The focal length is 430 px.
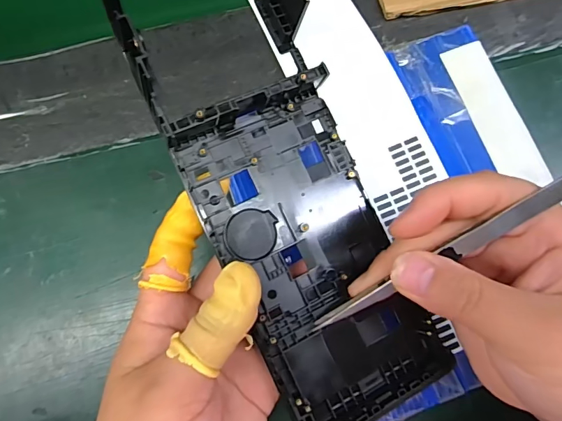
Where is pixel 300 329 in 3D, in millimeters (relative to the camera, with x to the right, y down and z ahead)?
(8, 49, 183)

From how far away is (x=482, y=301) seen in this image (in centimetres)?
14.7

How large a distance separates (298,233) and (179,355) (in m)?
0.071

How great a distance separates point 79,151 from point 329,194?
6.83 inches

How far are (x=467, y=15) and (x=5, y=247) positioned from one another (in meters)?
0.337

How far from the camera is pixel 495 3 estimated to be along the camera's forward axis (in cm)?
28.9

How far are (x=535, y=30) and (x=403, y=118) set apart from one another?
12.0 cm

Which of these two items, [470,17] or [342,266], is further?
[470,17]

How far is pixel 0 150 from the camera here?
0.905 ft

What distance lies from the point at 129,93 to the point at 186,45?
5.1 cm

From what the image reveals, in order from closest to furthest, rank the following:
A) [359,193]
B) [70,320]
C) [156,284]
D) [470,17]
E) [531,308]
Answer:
[531,308]
[156,284]
[359,193]
[70,320]
[470,17]

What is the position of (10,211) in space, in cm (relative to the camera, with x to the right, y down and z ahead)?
(-17.0, 0.0, 27.0)

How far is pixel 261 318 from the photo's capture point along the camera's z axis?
18.2 centimetres

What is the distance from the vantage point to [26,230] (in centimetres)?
26.7

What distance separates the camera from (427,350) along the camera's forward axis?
19.8 cm

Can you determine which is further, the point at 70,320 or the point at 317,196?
the point at 70,320

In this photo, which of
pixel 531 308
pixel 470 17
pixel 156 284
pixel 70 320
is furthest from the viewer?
pixel 470 17

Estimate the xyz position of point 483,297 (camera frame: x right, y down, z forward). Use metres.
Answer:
(0.069, 0.029, 0.148)

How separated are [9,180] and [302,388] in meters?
0.223

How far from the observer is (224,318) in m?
0.158

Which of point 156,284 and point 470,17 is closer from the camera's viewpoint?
point 156,284

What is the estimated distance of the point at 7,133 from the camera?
278 millimetres

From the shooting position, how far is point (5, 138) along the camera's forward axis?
0.278 meters
